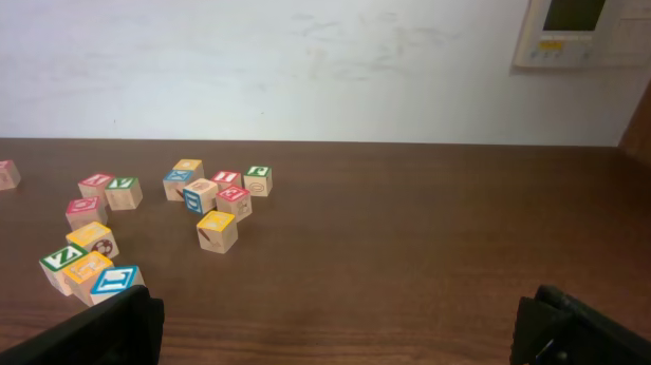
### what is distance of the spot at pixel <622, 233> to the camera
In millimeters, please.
It's roughly 405 mm from the lens.

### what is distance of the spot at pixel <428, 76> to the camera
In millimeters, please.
It's roughly 572 mm from the lens.

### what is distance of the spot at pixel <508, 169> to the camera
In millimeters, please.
It's roughly 543 mm from the lens.

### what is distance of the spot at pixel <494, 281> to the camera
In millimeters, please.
It's roughly 335 mm from the lens.

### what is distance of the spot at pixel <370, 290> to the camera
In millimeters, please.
It's roughly 320 mm from the lens.

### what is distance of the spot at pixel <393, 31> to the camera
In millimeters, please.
It's roughly 537 mm from the lens.

